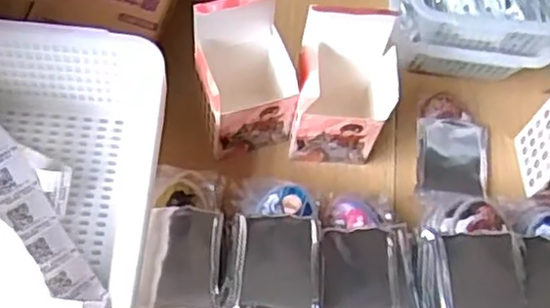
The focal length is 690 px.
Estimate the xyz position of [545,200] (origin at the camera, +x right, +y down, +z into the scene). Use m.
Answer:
(0.309, 0.053, 0.816)

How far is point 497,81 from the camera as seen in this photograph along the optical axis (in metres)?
0.858

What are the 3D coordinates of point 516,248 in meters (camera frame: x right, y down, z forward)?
(0.248, 0.097, 0.733)

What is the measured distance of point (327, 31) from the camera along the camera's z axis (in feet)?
2.339

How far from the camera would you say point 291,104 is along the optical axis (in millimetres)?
765

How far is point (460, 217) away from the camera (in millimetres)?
743

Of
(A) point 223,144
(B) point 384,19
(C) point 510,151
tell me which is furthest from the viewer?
(C) point 510,151

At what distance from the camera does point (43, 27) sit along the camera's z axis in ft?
2.315

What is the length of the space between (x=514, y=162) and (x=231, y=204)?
0.346 m

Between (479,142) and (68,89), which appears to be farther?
(479,142)

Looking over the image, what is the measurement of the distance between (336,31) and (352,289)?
26.5 centimetres

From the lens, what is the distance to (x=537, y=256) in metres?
0.740

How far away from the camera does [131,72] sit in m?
0.709

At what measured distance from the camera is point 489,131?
87.5cm

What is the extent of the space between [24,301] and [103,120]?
0.224 m

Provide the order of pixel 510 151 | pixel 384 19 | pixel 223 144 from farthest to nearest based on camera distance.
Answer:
pixel 510 151 → pixel 223 144 → pixel 384 19

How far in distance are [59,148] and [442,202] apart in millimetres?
422

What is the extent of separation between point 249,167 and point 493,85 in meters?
0.315

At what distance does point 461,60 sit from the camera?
82.5 cm

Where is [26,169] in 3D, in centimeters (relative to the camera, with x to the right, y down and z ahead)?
(-24.5, 1.5, 67.2)

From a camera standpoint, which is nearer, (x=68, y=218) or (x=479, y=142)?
(x=68, y=218)

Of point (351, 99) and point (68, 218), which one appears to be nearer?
point (68, 218)

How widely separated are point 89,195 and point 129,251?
13.4 cm
